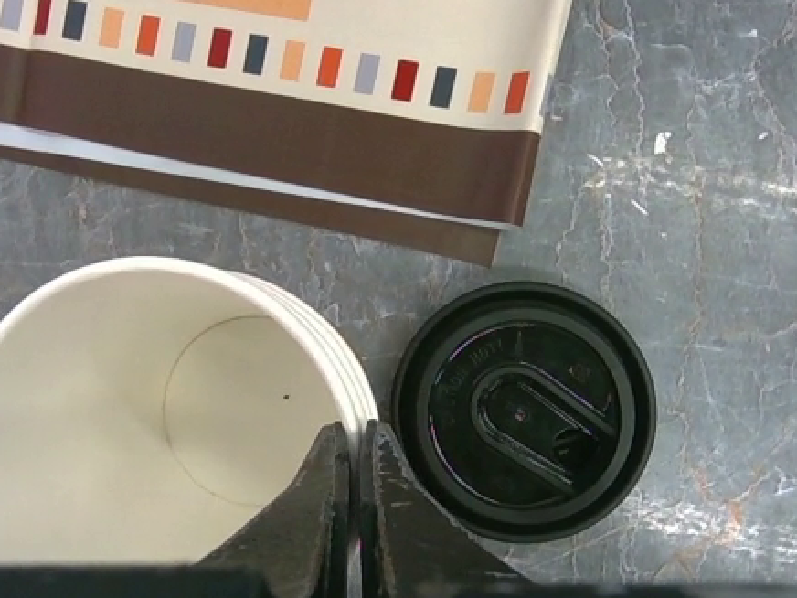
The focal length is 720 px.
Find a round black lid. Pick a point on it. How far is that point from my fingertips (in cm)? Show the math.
Where the fingertips would meet: pixel (357, 436), depth ~ 14.9 cm
Round black lid: pixel (523, 397), depth ~ 24.0 cm
Forward = object depth - fingertip depth = 24.0 - 14.9 = 9.1 cm
Right of the fingertips ~ 5.5 cm
Down from the fingertips ~ -0.1 cm
Straight-line distance = sqrt(forward**2 + right**2 + down**2) = sqrt(9.1**2 + 5.5**2 + (-0.1)**2) = 10.6 cm
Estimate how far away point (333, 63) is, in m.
0.261
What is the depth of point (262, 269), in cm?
27.2
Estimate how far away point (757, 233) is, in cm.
24.9
